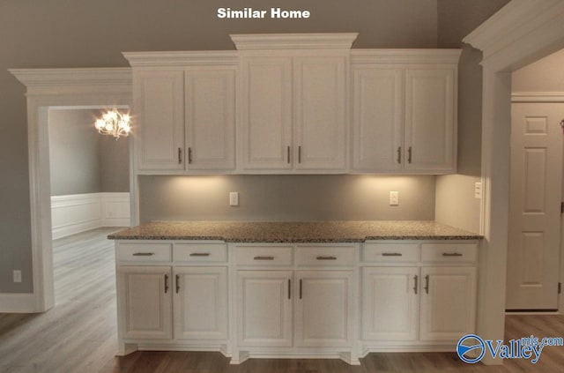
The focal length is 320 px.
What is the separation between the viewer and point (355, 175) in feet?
10.4

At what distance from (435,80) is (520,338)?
7.93 ft

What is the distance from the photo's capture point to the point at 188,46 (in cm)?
322

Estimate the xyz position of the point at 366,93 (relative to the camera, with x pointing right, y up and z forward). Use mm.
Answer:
(734, 807, 2805)

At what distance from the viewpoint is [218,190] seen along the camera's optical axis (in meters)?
3.21

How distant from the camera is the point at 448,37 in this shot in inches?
117

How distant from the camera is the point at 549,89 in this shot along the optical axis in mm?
3227

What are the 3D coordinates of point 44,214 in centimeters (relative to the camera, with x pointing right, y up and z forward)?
(-253, -30, 343)

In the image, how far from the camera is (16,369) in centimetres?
245

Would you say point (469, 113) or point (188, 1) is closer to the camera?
point (469, 113)

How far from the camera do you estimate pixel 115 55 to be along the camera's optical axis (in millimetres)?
3266

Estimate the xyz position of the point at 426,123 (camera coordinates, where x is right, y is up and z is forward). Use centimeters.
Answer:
(126, 55, 281)

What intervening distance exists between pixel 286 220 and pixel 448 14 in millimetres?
2462

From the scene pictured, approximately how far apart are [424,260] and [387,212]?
762mm

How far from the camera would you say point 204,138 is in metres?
2.83

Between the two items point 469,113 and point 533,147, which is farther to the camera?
point 533,147

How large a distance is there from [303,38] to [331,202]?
1.52 metres

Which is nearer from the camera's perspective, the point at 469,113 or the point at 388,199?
the point at 469,113

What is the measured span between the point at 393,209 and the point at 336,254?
1048mm

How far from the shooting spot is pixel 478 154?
2.59 metres

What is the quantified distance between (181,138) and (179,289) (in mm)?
1279
